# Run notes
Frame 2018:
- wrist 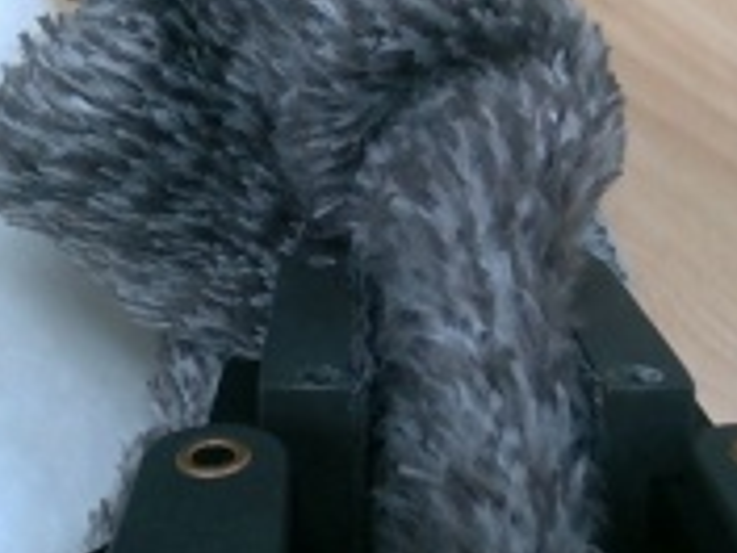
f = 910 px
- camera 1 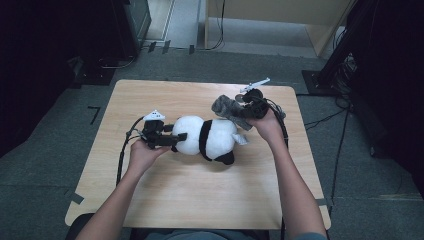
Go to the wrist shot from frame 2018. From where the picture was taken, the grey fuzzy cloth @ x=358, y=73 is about 87 millimeters away.
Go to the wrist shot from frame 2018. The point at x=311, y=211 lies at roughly 93 millimeters from the camera.
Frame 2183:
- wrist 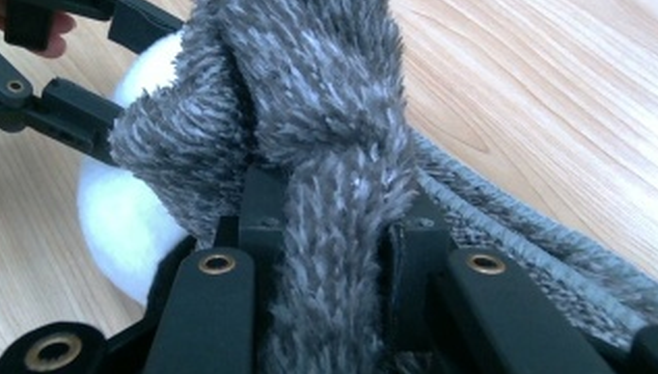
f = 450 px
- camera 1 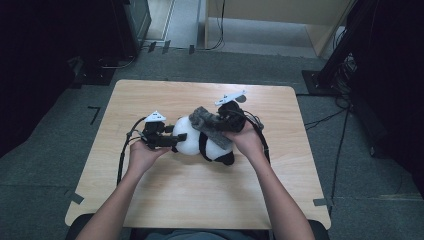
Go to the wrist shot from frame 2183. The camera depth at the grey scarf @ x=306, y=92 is 83 millimeters.
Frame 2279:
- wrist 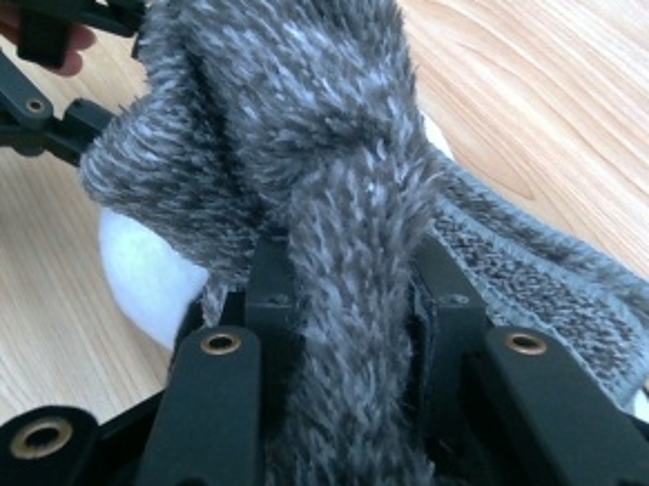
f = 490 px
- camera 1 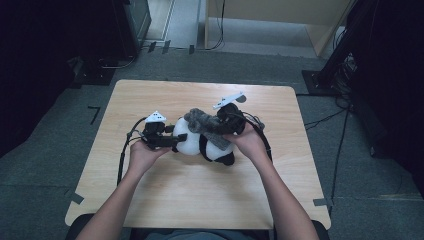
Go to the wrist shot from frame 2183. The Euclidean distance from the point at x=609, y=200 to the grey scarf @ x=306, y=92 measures 228 millimeters.
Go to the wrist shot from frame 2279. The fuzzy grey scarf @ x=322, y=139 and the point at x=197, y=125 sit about 25 millimeters from each other.
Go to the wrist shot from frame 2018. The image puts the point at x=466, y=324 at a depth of 77 millimeters.
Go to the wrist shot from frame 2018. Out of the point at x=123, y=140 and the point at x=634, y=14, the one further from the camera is the point at x=634, y=14.
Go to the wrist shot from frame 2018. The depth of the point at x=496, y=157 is 82 millimeters.
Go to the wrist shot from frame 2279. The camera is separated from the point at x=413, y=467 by 78 millimeters.
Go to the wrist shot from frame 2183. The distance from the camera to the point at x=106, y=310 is 229 millimeters.
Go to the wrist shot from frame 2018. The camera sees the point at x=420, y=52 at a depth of 86 millimeters.
